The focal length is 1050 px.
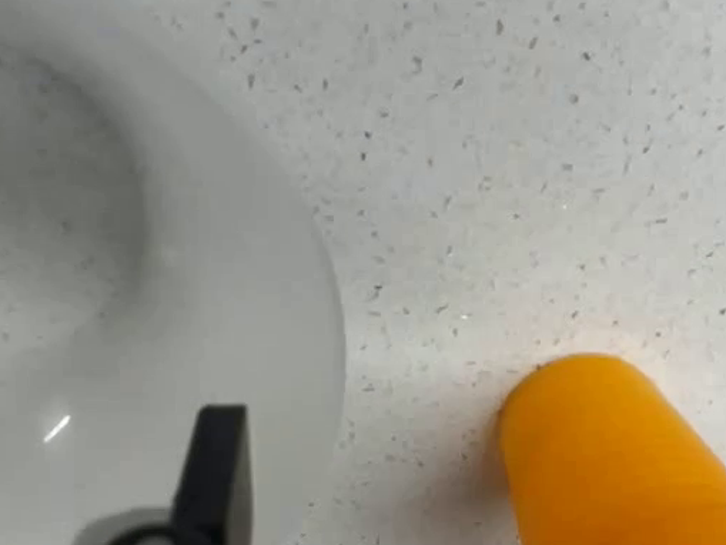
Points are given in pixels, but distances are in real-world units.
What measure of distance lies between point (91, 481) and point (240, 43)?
0.132 meters

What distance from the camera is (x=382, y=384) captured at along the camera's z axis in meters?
0.353

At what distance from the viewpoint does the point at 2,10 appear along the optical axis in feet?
0.878

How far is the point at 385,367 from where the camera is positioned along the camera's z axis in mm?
349

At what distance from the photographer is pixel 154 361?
11.94 inches

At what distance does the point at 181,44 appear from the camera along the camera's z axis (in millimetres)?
281

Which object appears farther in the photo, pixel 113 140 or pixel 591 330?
pixel 591 330

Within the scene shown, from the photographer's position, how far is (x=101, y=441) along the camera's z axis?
30.5 cm

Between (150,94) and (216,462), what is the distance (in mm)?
169

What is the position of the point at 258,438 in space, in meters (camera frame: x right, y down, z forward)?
(-0.027, 0.043, 0.268)

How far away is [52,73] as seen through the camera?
0.277 metres

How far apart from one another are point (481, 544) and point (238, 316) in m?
0.171

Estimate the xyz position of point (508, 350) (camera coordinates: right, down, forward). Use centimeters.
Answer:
(4.9, 2.6, 35.2)

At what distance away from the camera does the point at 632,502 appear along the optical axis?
0.295 metres

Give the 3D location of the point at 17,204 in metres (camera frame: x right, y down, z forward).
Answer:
(-0.098, -0.019, 0.294)

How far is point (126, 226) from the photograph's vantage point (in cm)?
30.1

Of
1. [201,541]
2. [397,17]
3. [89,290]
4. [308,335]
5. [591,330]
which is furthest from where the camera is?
[591,330]

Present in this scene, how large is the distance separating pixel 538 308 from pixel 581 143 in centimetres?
5.9

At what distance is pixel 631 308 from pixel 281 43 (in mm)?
148

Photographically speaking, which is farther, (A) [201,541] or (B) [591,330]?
(B) [591,330]

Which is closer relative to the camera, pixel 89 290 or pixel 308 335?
pixel 308 335

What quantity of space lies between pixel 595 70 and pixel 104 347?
0.164 metres

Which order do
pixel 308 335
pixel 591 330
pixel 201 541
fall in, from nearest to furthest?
pixel 201 541
pixel 308 335
pixel 591 330
